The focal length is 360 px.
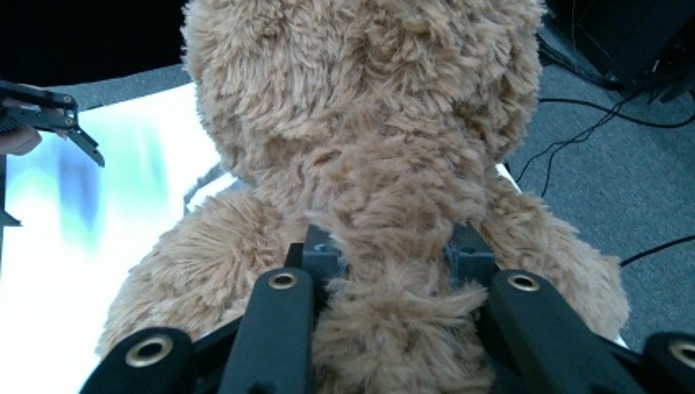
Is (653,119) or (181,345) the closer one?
(181,345)

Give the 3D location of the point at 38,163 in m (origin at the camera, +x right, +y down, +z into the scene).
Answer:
(-0.395, -0.043, 0.452)

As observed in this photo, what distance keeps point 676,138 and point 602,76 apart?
0.342m

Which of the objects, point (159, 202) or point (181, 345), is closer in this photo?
point (181, 345)

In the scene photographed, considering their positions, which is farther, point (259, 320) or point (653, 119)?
point (653, 119)

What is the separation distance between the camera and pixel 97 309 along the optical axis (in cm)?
37.1

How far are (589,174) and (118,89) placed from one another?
5.471 ft

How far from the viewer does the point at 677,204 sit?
3.860 feet

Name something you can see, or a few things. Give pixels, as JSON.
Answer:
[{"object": "bear", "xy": [369, 164]}]

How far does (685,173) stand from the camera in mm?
1231

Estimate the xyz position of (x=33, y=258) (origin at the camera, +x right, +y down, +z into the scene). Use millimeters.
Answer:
(-351, 69, 395)

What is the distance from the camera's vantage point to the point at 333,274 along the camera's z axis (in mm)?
80

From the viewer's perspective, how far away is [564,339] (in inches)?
2.22

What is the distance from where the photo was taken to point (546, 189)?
1204mm

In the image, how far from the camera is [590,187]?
1.207 meters

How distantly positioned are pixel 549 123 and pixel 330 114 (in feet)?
4.855

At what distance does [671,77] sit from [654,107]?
0.112 meters

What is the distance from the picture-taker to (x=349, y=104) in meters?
0.088
